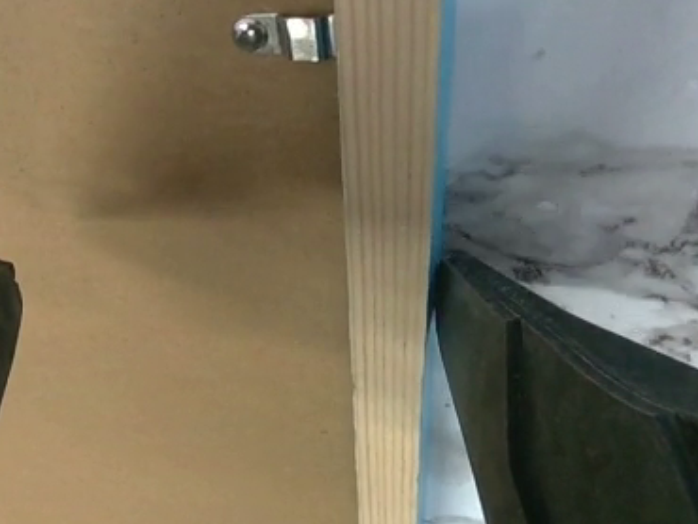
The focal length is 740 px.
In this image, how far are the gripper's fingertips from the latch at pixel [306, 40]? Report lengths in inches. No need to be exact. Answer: 2 inches
